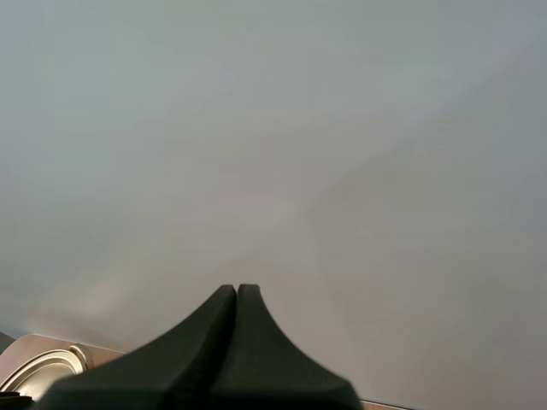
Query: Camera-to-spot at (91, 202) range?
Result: 36 centimetres
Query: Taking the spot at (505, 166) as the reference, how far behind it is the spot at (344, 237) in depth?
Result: 7 centimetres
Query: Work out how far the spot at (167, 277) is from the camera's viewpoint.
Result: 40 centimetres
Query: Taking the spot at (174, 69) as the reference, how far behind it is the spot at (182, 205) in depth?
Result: 8 centimetres
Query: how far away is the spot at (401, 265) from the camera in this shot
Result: 28 centimetres
